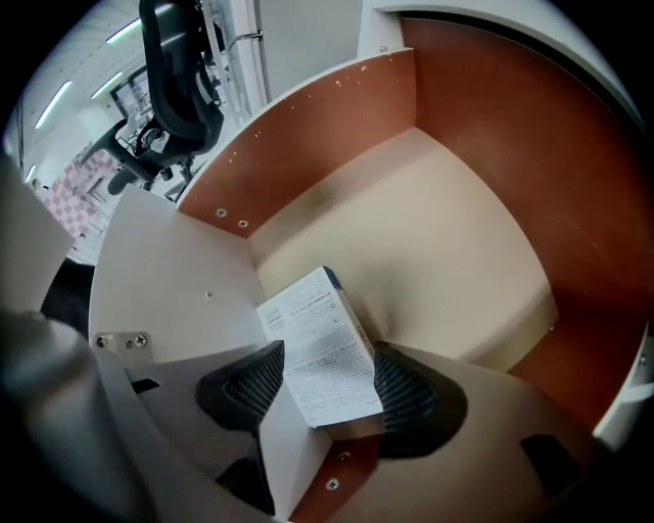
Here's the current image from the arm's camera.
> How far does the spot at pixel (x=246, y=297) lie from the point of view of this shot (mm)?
147
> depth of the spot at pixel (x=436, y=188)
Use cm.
12.9
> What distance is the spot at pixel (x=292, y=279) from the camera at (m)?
0.163
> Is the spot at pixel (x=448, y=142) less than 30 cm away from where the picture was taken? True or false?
true
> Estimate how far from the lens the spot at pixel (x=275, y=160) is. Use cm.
13.5
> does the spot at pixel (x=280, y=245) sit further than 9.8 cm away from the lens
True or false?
true
